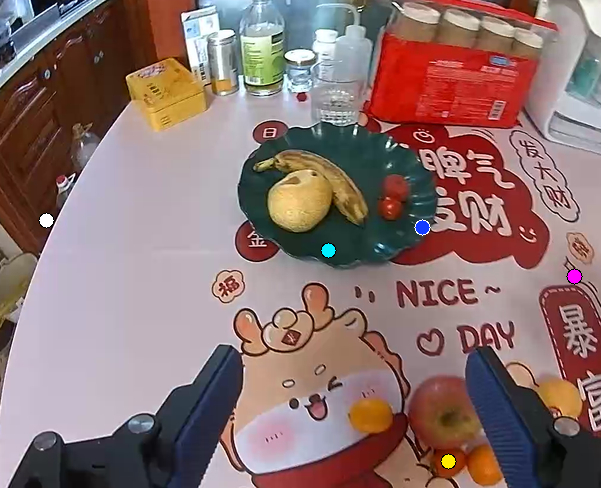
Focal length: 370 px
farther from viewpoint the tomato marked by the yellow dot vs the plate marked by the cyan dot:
the plate
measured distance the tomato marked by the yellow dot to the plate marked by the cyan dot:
24.5 cm
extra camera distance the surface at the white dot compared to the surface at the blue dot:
81.2 cm
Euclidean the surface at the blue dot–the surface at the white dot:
142.6 cm
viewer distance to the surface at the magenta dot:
37.8 cm
